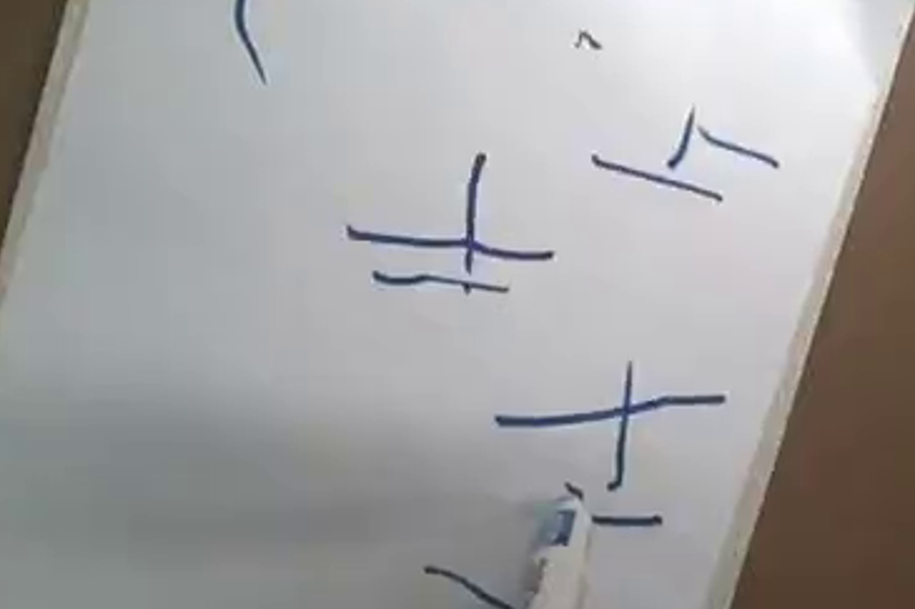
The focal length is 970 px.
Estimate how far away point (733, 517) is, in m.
0.299
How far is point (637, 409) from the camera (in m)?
0.288
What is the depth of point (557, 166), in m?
0.273
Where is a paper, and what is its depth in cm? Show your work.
Pixel: (437, 189)
Edges: (8, 246), (762, 473)
Apparent size = sqrt((762 - 8)^2 + (473 - 246)^2) = 787 px
Physical size ≈ 21.8 cm
Depth = focal length * physical size / apparent size = 970 * 21.8 / 787 = 26.9 cm
